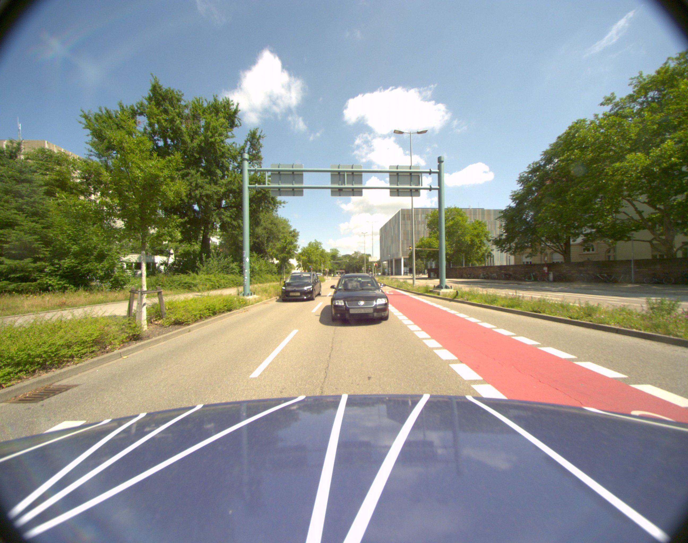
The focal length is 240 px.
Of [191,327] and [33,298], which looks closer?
[191,327]

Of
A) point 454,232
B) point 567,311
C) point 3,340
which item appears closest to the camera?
point 3,340

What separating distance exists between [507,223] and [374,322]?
30565 mm

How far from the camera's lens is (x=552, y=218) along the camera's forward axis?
22387mm

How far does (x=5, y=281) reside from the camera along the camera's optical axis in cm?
1130

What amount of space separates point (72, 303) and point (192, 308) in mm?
7239

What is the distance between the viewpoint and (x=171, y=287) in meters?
16.8

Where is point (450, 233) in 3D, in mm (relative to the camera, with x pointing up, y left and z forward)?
(8448, -21835, 50390)

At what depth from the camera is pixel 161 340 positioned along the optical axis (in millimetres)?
6044

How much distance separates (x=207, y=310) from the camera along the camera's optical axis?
8.29 m

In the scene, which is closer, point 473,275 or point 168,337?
point 168,337

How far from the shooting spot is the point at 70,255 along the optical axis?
40.9 ft

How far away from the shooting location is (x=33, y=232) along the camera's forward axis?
1187 centimetres

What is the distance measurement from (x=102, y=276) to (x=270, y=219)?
2512cm

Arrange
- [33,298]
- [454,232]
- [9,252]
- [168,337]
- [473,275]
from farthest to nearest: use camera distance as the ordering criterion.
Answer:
[454,232], [473,275], [9,252], [33,298], [168,337]

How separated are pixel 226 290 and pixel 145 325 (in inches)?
560

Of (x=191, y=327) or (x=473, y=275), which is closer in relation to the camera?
(x=191, y=327)

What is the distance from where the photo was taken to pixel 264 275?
3104 cm

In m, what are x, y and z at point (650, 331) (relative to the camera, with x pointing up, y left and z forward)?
(-1.20, -6.40, 5.07)

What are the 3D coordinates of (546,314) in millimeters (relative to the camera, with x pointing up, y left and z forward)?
(-1222, -6102, 7341)

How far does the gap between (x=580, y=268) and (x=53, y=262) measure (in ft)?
141

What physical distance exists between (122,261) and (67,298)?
4896mm

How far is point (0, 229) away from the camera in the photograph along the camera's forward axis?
448 inches
